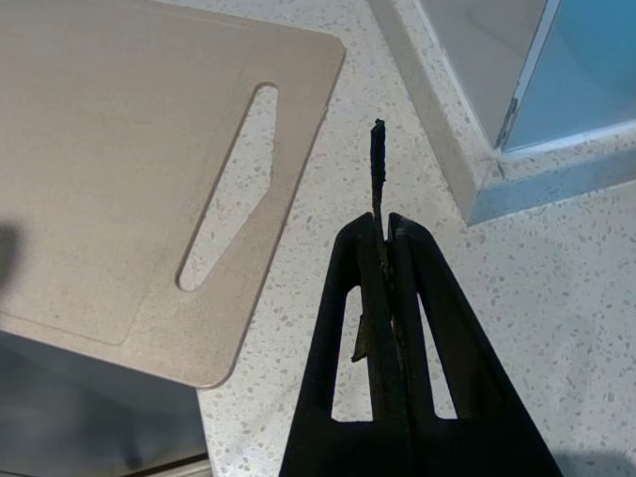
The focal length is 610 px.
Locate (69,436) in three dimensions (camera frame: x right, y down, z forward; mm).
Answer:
(-276, 220, 671)

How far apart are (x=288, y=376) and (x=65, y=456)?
0.578 meters

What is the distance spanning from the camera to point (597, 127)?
31.3cm

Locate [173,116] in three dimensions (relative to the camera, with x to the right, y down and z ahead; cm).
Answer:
(-9.1, -7.6, 38.5)

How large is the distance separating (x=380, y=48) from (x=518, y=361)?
21.8cm

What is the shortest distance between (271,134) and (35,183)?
0.146 m

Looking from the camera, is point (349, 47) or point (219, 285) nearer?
point (219, 285)

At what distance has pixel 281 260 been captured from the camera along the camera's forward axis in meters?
0.336

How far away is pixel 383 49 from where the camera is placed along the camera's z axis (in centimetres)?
40.1

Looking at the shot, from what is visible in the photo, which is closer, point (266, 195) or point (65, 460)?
point (266, 195)

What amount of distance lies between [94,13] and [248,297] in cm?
24.6

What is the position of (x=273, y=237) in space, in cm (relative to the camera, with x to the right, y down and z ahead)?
(-2.5, 0.0, 34.3)

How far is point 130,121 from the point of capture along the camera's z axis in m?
0.386

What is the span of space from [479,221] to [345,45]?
0.153 m

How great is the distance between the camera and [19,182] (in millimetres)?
370

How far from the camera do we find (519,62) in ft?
0.845

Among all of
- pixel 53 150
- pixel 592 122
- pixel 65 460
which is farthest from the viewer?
pixel 65 460

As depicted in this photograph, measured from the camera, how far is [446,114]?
315mm

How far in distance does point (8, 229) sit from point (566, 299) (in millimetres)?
317

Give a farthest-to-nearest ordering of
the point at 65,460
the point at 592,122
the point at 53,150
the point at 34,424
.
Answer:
the point at 65,460 → the point at 34,424 → the point at 53,150 → the point at 592,122

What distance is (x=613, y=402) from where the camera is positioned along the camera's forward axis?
11.69 inches

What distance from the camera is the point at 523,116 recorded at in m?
0.288

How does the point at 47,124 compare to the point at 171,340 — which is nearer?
the point at 171,340
